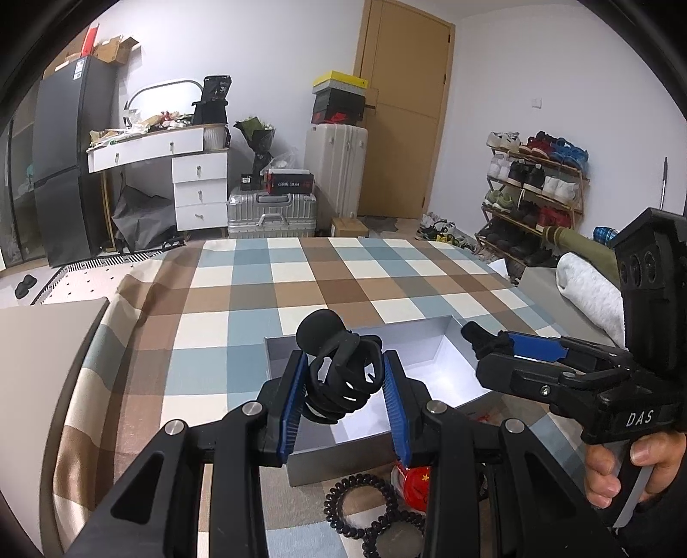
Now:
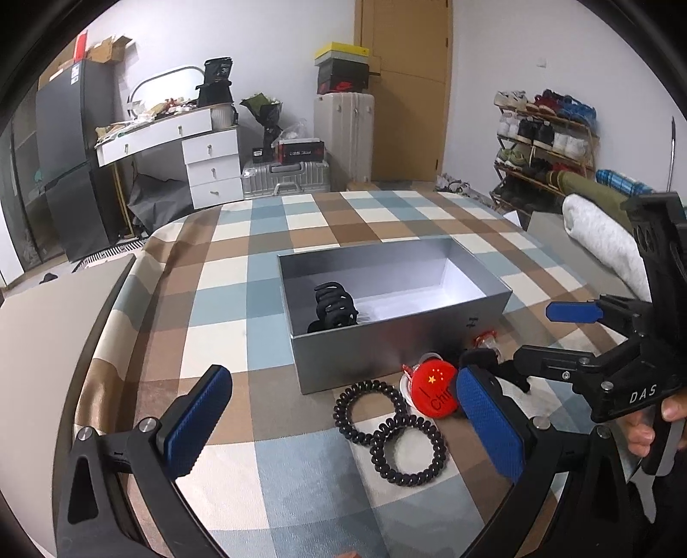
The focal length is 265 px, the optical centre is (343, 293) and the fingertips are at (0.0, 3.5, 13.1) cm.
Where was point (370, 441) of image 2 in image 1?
[362, 536]
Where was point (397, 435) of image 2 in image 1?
[389, 529]
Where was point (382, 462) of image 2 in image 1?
[374, 555]
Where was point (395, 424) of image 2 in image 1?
[387, 521]
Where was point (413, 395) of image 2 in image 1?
[405, 491]
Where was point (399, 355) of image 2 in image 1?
[390, 449]
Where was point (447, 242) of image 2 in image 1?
[445, 320]
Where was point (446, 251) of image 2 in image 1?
[443, 328]
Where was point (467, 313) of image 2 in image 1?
[465, 410]
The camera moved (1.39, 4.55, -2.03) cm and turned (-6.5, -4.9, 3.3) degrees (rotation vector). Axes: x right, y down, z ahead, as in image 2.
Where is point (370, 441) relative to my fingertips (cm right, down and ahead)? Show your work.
Same point in image 1: (362, 536)
Lens distortion: too large to triangulate
Depth: about 15.2 cm
Right of the camera: about 1.7 cm
Down from the camera: about 9.6 cm
From the fingertips = (right, down, depth) - fingertips = (1.7, 9.6, 15.2) - (0.0, 3.5, 13.1) = (1.7, 6.1, 2.1) cm
Between the fingers? no
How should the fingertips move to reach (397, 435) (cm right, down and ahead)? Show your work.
Same point in image 1: (389, 529)
Lens distortion: too large to triangulate
Depth: about 16.1 cm
Right of the camera: about 3.7 cm
Down from the camera: about 9.8 cm
From the fingertips = (right, down, depth) - fingertips = (3.7, 9.8, 16.1) - (0.0, 3.5, 13.1) = (3.7, 6.3, 3.0) cm
Between the fingers? no
